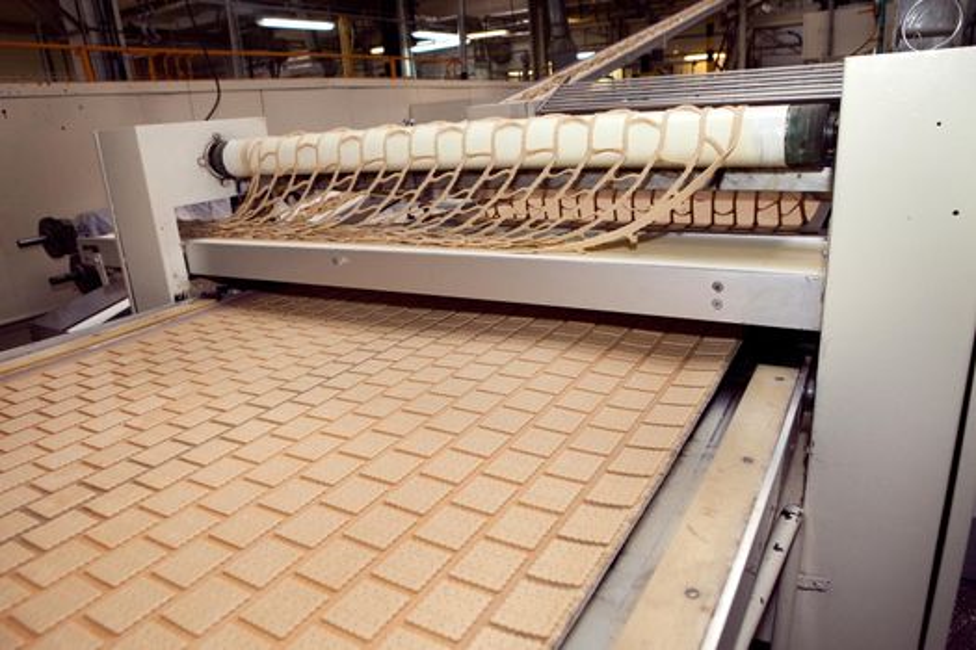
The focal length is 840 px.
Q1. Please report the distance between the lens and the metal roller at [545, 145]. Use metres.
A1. 1.500

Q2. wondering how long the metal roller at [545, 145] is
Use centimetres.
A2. 110.6

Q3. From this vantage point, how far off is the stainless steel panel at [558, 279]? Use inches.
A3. 55.9

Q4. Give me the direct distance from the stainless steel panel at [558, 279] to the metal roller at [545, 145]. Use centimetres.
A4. 25.8

